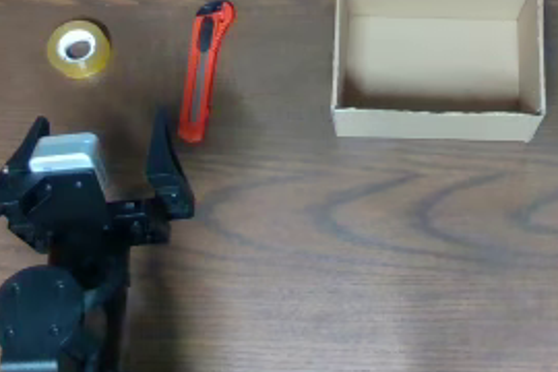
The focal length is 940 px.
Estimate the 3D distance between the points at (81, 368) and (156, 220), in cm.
11.8
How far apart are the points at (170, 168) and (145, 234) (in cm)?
6.0
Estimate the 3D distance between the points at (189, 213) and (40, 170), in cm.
12.2
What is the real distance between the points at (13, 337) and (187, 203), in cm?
17.6
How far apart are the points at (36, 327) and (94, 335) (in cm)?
4.5
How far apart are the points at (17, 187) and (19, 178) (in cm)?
1.1
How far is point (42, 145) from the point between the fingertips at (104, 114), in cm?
5.3
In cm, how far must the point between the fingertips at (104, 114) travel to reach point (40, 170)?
6.5
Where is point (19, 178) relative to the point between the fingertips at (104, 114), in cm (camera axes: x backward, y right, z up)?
5.7, -4.4, -4.4
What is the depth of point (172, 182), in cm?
69.7
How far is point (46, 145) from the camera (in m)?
0.745
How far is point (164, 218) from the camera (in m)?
0.734
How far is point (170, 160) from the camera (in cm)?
69.9
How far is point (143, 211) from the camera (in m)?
0.676
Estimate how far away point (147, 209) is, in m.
0.677
